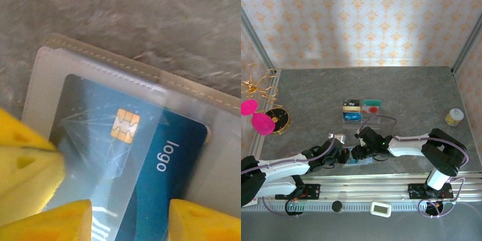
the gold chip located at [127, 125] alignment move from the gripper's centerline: left: 1 millimeter, up: 27 millimeters
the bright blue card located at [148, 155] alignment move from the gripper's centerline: right: 6 millimeters, up: 18 millimeters
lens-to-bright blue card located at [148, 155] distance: 92 millimeters
